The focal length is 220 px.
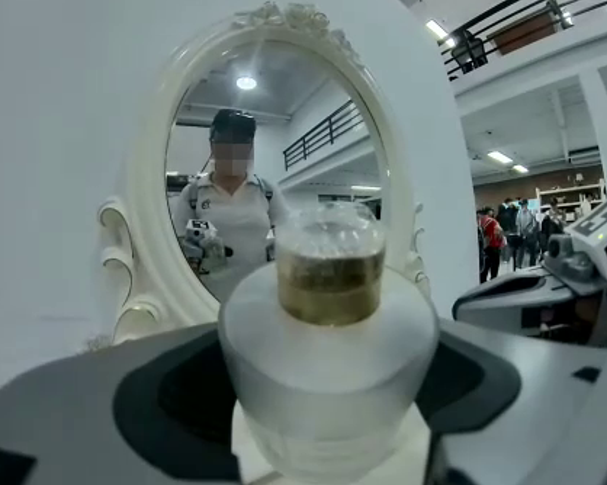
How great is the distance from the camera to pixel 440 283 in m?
0.594

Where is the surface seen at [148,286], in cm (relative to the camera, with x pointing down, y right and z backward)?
(6.6, -20.9, -26.9)

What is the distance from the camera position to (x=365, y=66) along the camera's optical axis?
407mm

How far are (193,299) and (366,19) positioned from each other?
0.836m

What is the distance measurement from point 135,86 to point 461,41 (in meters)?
3.587

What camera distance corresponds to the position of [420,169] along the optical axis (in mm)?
540

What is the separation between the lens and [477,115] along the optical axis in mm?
1875

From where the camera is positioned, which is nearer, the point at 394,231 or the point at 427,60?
the point at 394,231

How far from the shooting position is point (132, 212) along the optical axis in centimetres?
25.1

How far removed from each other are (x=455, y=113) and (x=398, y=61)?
0.410m

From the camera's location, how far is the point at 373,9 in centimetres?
46.0

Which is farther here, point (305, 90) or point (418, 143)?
point (418, 143)

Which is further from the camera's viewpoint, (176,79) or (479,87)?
(479,87)

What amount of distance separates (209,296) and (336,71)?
1.749 ft

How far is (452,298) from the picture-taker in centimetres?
64.0

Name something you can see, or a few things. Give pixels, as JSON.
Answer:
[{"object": "small container", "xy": [326, 346]}]

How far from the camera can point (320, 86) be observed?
0.429 metres

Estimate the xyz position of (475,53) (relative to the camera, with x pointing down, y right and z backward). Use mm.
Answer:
(-2305, 2171, -1639)
